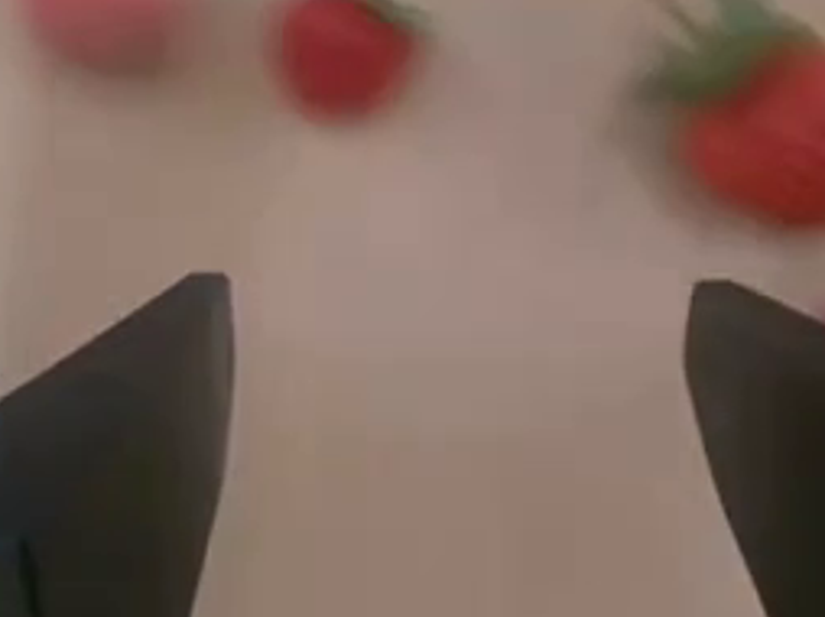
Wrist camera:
Which direction, left or right, is a sideways-moving arm going if it passes over the red strawberry at 768,92 before the red cherry at 342,47? Left
Which word wrongly describes where the red cherry at 342,47 is relative to the red strawberry at 768,92, left or right? Right
